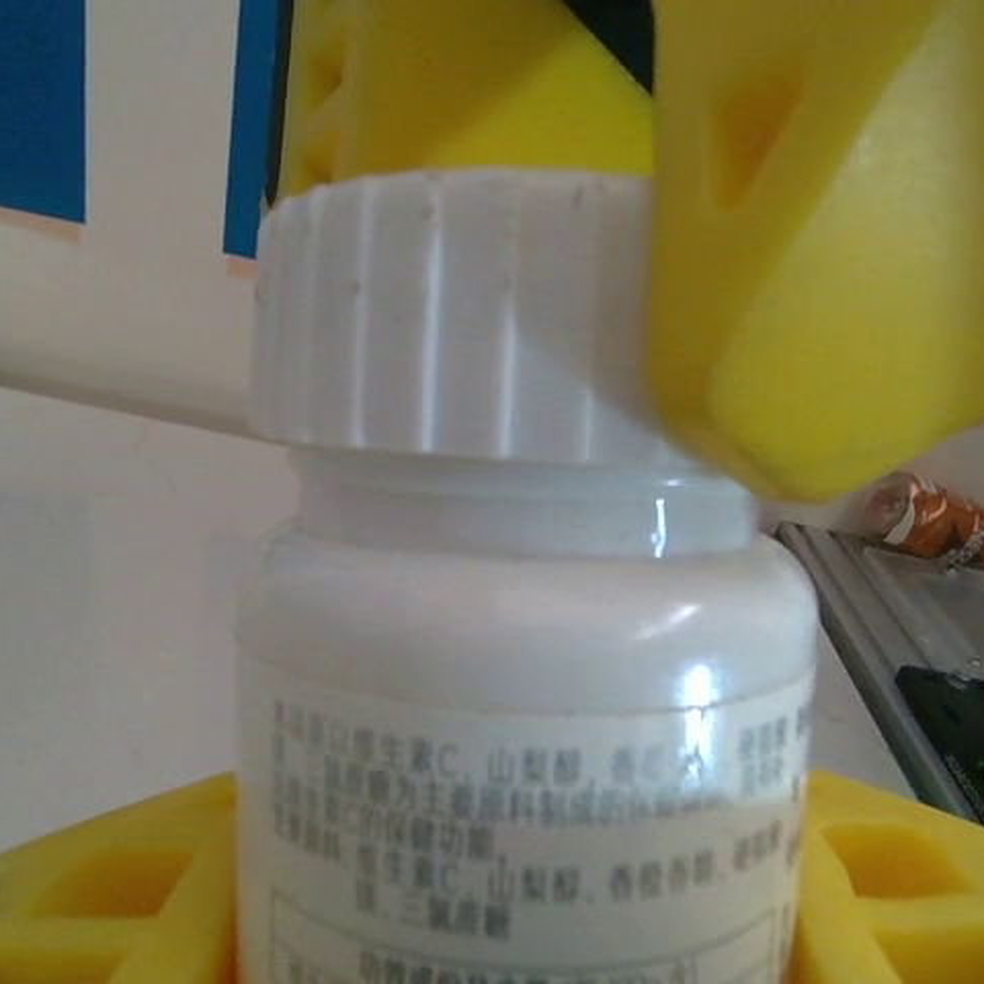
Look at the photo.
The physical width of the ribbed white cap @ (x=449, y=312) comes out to 16 mm.
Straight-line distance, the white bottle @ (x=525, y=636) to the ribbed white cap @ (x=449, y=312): 19 mm.
